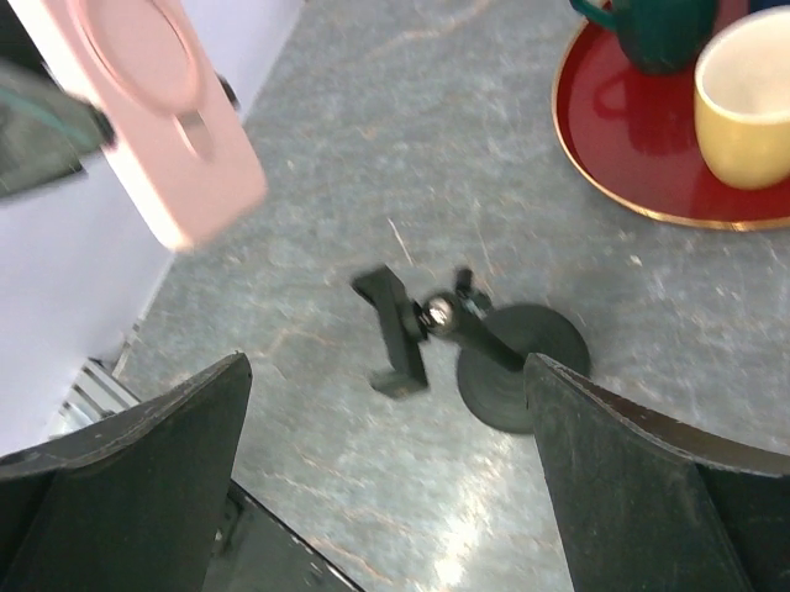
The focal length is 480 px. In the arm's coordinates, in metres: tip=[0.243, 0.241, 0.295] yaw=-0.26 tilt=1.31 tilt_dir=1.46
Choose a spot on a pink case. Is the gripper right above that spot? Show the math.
Pink case: pixel (130, 56)
Spot straight below the gripper: (565, 448)
Gap right in the picture ≈ -0.071 m
Gap up in the picture ≈ 0.111 m
Picture right, in the arm's axes = (cos(yaw), sin(yaw)) = (cos(-0.26), sin(-0.26)) = (0.966, -0.257)
Picture up, in the arm's axes = (-sin(yaw), cos(yaw)) = (0.257, 0.966)
Move = gap right * picture right + gap up * picture up = -0.071 * (0.966, -0.257) + 0.111 * (0.257, 0.966) = (-0.040, 0.125) m
New position = tip + move = (0.243, 0.241) + (-0.040, 0.125) = (0.203, 0.366) m
Length of the move = sqrt((-0.040)^2 + 0.125^2) = 0.131 m
Lined up (within 0.02 m)? 0.131 >= 0.02, so no
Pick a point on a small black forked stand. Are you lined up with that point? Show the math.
Small black forked stand: pixel (527, 332)
Spot straight below the gripper: (565, 448)
Gap right in the picture ≈ -0.013 m
Gap up in the picture ≈ 0.093 m
Picture right, in the arm's axes = (cos(yaw), sin(yaw)) = (cos(-0.26), sin(-0.26)) = (0.966, -0.257)
Picture up, in the arm's axes = (-sin(yaw), cos(yaw)) = (0.257, 0.966)
Move = gap right * picture right + gap up * picture up = -0.013 * (0.966, -0.257) + 0.093 * (0.257, 0.966) = (0.011, 0.093) m
New position = tip + move = (0.243, 0.241) + (0.011, 0.093) = (0.254, 0.334) m
Length of the move = sqrt(0.011^2 + 0.093^2) = 0.094 m
Lined up (within 0.02 m)? 0.094 >= 0.02, so no
